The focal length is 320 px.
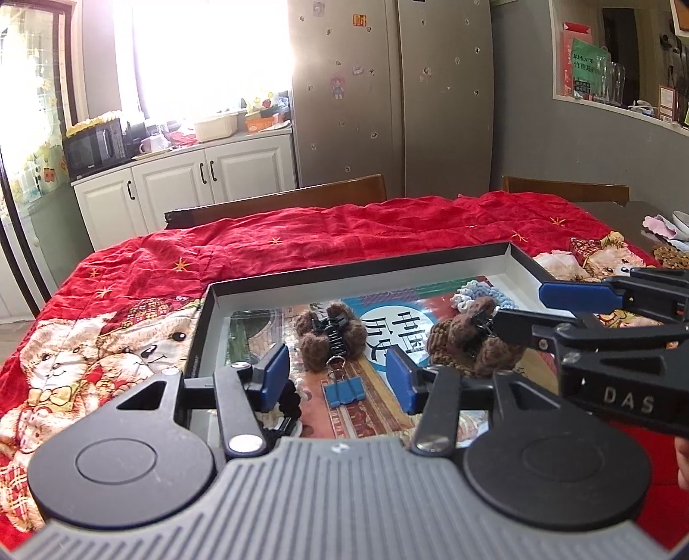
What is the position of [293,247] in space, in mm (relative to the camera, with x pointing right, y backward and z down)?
(-61, -405, -34)

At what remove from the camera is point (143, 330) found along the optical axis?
0.287 m

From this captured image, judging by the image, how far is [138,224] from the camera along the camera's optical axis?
157.4 centimetres

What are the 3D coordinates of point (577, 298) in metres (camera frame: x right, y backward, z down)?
(0.144, -0.156, 0.015)

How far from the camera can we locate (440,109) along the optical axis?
1.215 metres

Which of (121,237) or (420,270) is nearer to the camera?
(420,270)

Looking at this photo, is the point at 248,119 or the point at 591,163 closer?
the point at 591,163

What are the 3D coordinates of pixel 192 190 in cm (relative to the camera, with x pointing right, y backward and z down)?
(-80.1, -155.6, -44.8)

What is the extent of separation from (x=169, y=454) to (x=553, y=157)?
1437 mm

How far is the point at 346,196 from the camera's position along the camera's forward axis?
635 millimetres

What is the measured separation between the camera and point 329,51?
1.029m

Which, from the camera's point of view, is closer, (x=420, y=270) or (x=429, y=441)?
(x=429, y=441)

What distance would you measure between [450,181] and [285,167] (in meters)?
0.832

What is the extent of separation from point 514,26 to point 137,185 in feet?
6.810

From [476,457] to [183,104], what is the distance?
2261 mm

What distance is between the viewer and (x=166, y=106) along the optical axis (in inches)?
65.83

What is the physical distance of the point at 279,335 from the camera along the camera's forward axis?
27.0 cm

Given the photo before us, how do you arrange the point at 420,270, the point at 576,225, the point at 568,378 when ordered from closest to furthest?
the point at 568,378, the point at 420,270, the point at 576,225

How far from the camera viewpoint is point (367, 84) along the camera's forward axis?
112.4 centimetres

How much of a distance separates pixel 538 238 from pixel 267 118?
1.581 m

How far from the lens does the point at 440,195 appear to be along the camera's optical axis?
4.638 feet

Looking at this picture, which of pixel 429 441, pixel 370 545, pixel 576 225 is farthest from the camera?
pixel 576 225

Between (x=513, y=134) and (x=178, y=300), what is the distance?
1502 mm
